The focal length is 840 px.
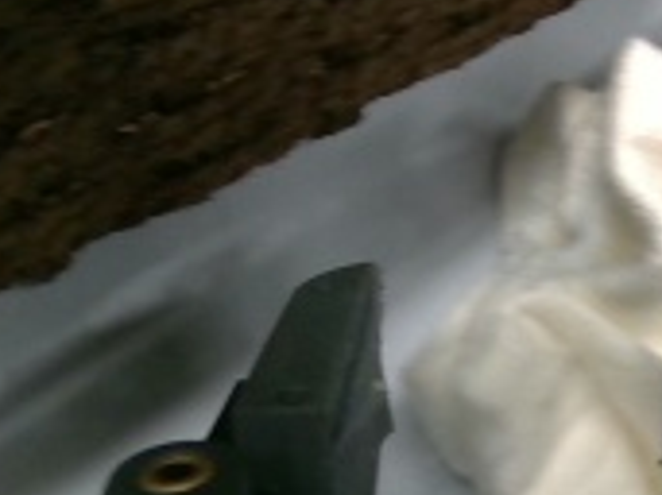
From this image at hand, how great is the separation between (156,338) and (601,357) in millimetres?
69

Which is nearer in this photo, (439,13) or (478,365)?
(478,365)

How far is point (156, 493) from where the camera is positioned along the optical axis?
0.07 meters

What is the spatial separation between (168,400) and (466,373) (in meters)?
0.05

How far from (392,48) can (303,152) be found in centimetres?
2.5

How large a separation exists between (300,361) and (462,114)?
0.288ft

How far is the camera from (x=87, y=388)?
0.13 meters

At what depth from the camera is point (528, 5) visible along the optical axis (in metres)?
0.15

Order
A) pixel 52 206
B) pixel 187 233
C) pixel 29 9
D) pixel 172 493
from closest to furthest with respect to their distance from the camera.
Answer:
pixel 172 493 → pixel 29 9 → pixel 52 206 → pixel 187 233

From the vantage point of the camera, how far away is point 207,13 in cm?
11.4

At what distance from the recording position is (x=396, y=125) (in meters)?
0.15

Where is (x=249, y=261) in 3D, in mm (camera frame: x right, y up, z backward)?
(-13, -2, -141)

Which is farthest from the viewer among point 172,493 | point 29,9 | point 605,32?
point 605,32

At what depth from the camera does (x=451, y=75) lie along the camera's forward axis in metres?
0.16

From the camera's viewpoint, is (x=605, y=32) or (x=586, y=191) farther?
(x=605, y=32)

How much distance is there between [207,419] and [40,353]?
1.06 inches

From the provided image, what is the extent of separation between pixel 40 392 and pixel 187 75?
52mm

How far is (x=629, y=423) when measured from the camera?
0.10 m

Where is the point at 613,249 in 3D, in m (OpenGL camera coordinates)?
(0.039, 0.000, -0.111)

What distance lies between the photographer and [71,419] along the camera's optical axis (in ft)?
0.42

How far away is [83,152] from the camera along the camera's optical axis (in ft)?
0.39

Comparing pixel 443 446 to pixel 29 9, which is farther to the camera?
pixel 443 446

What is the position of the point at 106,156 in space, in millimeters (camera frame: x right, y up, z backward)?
(-30, 12, -121)
